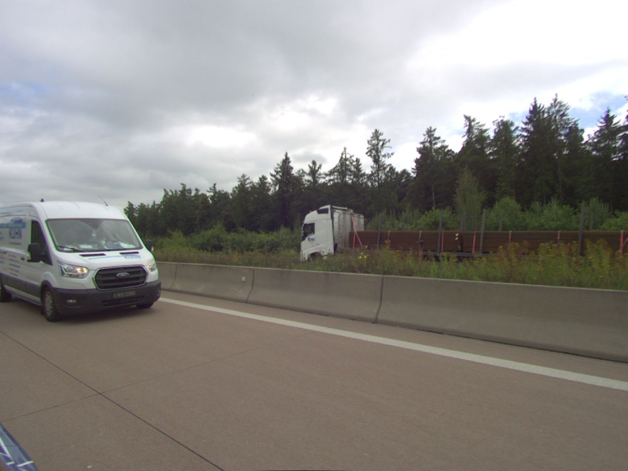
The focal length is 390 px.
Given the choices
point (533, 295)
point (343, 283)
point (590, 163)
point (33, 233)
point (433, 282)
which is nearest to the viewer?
point (533, 295)

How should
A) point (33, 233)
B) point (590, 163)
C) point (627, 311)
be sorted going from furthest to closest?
1. point (590, 163)
2. point (33, 233)
3. point (627, 311)

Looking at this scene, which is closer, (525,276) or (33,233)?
(525,276)

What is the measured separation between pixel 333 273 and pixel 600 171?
78.1 metres

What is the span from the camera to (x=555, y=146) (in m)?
66.5

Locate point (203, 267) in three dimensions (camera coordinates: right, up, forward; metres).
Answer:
(-3.02, -0.84, 10.62)

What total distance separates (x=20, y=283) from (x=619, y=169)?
81.1m

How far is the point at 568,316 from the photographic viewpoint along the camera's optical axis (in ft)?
17.2

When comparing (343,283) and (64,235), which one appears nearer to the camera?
(343,283)

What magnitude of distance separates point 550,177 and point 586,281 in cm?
6856

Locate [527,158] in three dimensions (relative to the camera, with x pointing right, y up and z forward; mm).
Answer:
(39511, 13805, 73472)

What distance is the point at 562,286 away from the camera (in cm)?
532

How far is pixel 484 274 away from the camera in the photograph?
23.2 feet

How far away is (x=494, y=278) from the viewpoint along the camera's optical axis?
712 cm

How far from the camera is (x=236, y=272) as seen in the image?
9.74 meters

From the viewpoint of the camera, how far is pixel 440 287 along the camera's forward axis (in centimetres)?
635

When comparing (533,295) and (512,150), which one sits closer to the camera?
(533,295)

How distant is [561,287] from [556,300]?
17 cm

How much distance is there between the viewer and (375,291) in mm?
7096

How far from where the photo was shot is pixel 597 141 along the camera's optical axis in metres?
62.1

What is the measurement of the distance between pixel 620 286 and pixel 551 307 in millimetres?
990

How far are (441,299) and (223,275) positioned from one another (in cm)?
567

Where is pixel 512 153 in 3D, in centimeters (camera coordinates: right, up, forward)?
(3421, 1378, 6825)
